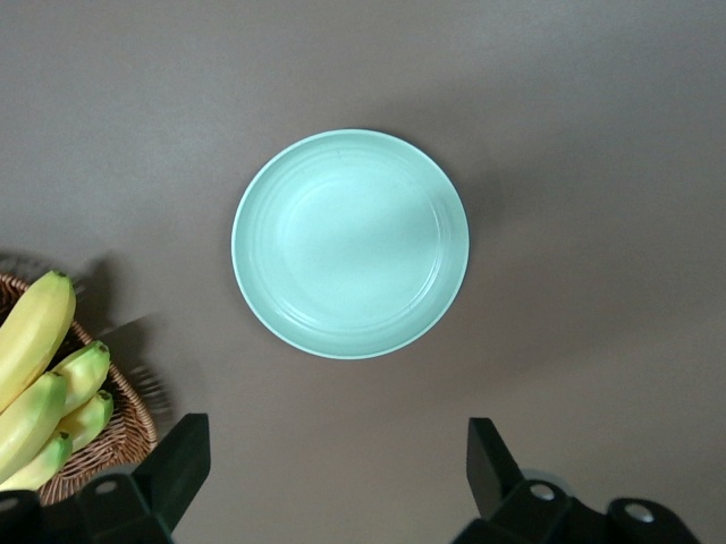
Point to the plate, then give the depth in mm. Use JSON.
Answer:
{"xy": [351, 244], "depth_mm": 388}

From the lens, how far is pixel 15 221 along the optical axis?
1.188 feet

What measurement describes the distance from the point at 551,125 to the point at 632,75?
0.08 meters

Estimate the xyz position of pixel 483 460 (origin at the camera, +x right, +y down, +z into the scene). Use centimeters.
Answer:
(3.4, 5.4, 12.7)

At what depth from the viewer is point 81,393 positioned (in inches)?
13.67

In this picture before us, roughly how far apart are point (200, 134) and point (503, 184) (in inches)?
10.18

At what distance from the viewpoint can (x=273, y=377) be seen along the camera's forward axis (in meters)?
0.43

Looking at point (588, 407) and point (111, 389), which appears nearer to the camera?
point (111, 389)

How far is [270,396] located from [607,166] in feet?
1.25

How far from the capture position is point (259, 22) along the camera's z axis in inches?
13.04

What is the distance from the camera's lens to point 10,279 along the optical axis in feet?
1.12

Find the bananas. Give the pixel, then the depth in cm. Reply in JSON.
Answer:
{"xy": [41, 375], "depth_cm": 33.0}

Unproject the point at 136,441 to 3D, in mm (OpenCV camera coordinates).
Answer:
(-221, 158, 419)

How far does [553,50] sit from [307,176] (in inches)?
8.85

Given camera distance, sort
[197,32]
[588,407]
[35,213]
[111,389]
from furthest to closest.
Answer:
[588,407]
[111,389]
[35,213]
[197,32]

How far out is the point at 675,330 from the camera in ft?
1.47

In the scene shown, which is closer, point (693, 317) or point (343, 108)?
point (343, 108)

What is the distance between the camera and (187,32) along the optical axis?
32.9 centimetres

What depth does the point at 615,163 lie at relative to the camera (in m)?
0.39
